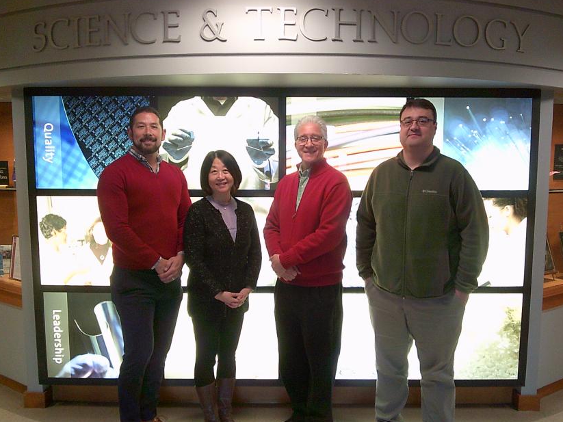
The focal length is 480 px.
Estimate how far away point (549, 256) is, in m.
3.486
